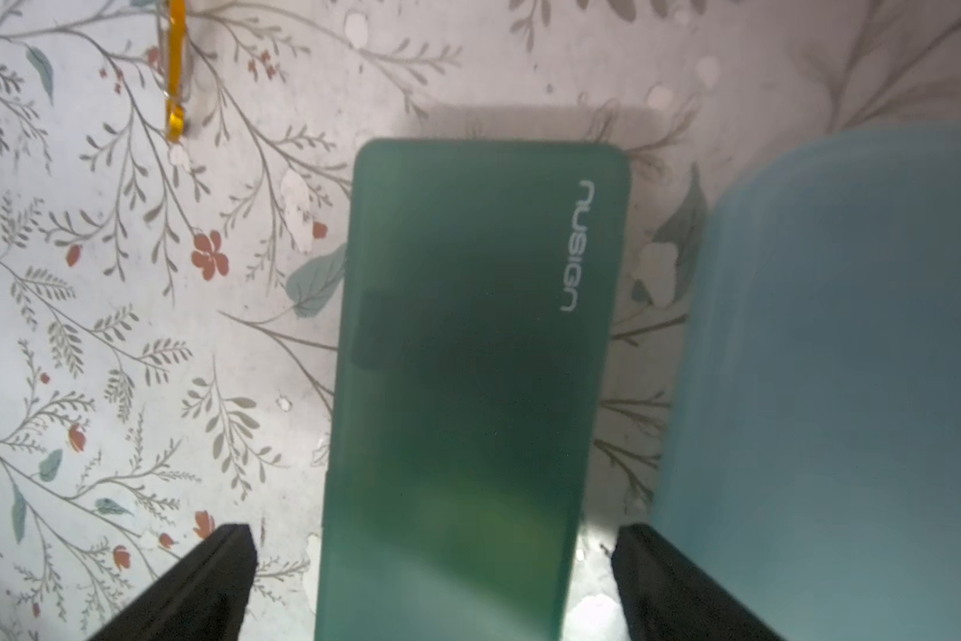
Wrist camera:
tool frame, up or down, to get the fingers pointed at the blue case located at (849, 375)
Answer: up
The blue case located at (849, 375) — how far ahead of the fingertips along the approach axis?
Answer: 1.8 cm
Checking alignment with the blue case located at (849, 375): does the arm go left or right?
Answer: right
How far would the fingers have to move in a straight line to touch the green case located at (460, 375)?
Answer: 4.0 cm
